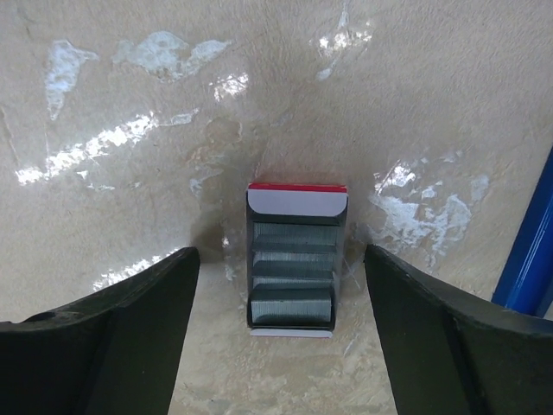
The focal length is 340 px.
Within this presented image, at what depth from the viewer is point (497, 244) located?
0.151 m

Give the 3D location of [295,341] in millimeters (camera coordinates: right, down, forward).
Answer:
(6, 64, 170)

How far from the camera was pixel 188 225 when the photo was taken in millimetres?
148

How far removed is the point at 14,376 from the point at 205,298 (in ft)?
0.356

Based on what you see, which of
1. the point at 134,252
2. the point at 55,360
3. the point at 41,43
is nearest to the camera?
the point at 55,360

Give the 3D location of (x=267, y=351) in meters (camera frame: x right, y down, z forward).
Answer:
(-0.008, 0.071, 0.173)

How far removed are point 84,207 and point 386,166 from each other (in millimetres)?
129

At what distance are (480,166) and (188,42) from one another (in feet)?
0.409

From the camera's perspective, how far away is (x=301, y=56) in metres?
0.125

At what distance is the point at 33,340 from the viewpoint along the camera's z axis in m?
0.053

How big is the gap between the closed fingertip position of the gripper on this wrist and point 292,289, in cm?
1.7

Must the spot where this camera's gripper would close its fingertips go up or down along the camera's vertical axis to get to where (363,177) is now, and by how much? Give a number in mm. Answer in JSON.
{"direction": "up", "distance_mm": 32}

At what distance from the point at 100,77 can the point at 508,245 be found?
185mm

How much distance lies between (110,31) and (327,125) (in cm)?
8.7

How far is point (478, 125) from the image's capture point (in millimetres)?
133

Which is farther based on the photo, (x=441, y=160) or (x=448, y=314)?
(x=441, y=160)

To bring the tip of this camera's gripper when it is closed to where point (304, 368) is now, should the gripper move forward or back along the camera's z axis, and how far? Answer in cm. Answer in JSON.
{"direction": "forward", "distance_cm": 2.7}

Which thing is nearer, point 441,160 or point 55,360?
point 55,360

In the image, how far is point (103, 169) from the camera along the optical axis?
0.139 meters

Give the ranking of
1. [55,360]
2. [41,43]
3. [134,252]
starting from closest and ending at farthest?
[55,360] → [41,43] → [134,252]

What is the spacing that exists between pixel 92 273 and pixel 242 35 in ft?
0.404

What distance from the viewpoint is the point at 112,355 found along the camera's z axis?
0.252ft

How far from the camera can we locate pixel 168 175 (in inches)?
5.53

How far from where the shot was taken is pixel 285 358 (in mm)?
174

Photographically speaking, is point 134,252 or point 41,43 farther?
point 134,252

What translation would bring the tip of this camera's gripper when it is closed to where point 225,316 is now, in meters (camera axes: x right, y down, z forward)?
(-0.027, 0.032, 0.015)

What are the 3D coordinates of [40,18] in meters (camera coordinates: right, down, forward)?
(-0.087, -0.069, 0.120)
